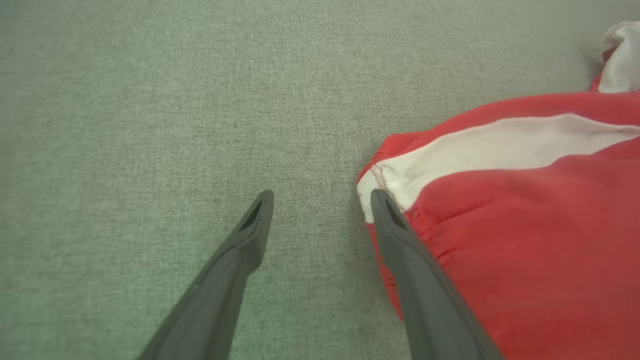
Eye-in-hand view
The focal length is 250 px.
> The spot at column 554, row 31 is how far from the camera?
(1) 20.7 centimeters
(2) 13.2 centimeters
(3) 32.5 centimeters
1
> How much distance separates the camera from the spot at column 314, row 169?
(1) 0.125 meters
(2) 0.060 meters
1
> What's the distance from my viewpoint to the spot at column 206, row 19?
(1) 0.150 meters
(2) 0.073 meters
1
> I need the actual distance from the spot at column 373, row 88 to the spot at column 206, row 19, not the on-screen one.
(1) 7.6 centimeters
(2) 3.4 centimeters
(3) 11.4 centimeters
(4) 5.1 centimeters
3
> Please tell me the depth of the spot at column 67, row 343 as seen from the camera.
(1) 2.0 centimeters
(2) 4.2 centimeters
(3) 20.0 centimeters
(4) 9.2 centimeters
4
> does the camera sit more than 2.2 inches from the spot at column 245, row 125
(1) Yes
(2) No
1
